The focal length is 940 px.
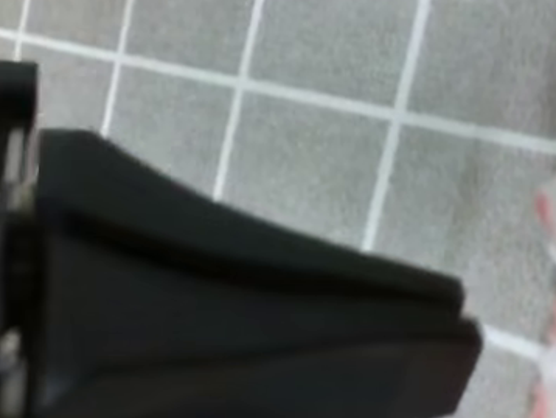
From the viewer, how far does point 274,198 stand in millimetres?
225

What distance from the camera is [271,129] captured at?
22.7 cm

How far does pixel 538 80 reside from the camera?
0.601 ft

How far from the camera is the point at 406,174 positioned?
20.1cm

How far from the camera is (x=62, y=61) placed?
0.921 feet

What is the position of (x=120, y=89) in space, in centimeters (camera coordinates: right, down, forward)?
(-4.4, -3.3, 26.3)

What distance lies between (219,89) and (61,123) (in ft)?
0.209

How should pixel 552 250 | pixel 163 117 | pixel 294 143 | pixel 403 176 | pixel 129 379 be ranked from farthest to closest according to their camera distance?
pixel 163 117
pixel 294 143
pixel 403 176
pixel 552 250
pixel 129 379

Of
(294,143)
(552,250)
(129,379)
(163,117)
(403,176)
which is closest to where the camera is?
(129,379)

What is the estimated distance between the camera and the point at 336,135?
21.4 centimetres

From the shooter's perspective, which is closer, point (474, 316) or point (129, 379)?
point (129, 379)

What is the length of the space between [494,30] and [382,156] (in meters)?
0.035

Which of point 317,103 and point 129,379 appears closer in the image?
point 129,379

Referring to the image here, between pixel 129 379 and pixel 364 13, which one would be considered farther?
pixel 364 13

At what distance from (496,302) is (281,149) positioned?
65 mm

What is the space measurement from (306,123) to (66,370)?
12.3 cm

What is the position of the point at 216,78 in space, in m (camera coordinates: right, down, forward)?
(-0.016, -0.033, 0.239)

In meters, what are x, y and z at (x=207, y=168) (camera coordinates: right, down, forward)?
(-0.018, -0.010, 0.240)

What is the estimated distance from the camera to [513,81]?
0.612ft

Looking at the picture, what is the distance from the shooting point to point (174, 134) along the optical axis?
0.248 m

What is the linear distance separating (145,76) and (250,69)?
3.9cm

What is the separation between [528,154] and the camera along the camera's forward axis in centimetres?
18.3

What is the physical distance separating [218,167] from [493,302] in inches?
3.24
